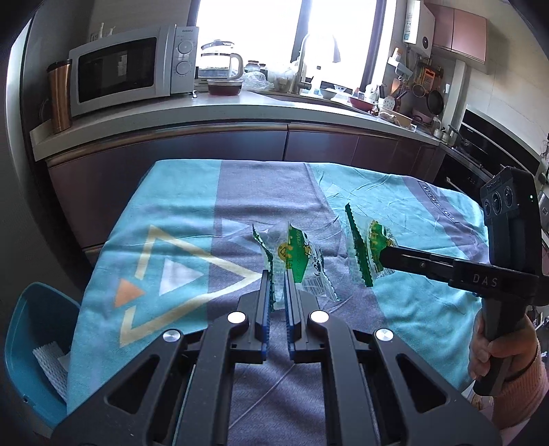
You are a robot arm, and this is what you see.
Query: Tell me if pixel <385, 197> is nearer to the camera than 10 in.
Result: no
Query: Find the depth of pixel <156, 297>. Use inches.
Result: about 6.2 in
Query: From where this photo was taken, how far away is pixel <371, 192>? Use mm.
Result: about 375 mm
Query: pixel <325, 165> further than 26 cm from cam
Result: yes
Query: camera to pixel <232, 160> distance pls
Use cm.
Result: about 37.5 cm
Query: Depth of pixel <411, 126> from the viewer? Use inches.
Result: about 38.8 in
